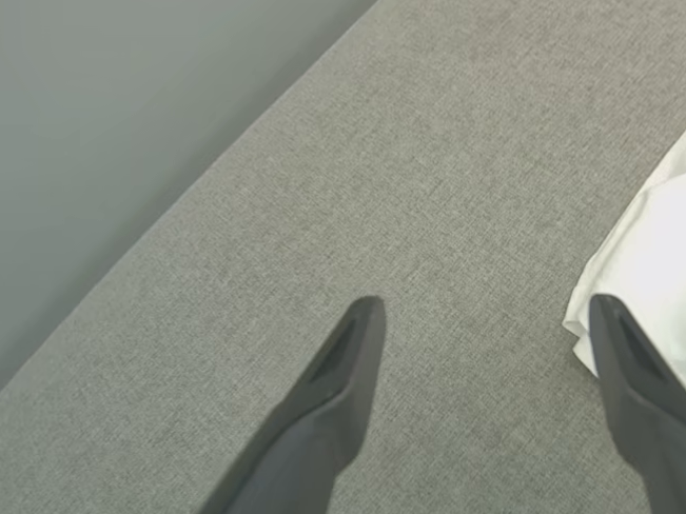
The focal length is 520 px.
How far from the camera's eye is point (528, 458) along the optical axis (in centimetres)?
19.6

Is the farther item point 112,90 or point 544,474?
point 112,90

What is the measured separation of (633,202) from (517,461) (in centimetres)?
12.6

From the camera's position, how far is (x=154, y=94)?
1.525 feet

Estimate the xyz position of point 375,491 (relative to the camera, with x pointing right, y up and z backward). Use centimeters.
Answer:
(1.3, -9.8, -21.3)

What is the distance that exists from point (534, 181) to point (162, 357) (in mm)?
202

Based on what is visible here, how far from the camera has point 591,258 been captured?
21.2 centimetres

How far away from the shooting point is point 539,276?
0.22 meters

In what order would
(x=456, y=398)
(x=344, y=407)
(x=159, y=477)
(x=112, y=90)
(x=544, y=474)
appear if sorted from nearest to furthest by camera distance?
(x=344, y=407)
(x=544, y=474)
(x=456, y=398)
(x=159, y=477)
(x=112, y=90)

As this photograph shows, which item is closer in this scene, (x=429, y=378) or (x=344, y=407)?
(x=344, y=407)

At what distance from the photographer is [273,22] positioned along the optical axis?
477mm

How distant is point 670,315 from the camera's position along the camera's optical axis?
0.17 m

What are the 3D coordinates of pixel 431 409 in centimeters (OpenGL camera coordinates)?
(3.7, -6.6, -21.6)

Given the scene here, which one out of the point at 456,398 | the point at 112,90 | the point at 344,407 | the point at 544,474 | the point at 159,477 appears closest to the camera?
the point at 344,407

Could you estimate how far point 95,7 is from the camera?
0.39 meters

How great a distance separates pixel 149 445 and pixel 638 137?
274 millimetres

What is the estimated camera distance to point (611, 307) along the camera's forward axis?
0.09m

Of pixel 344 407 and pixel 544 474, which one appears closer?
pixel 344 407

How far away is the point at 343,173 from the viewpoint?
0.914 ft

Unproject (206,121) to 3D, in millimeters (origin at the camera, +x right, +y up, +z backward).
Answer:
(-120, 123, -512)

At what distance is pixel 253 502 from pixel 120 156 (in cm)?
47.2

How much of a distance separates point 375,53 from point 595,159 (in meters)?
0.15

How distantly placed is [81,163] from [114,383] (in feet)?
0.84
